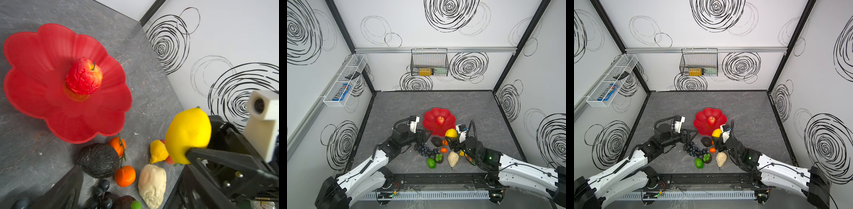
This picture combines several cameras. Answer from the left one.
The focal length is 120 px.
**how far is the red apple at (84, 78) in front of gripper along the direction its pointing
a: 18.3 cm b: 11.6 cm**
a

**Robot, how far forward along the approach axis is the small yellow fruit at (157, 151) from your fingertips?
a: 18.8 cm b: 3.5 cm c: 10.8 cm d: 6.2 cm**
a

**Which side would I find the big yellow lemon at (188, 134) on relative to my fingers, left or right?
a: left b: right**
b

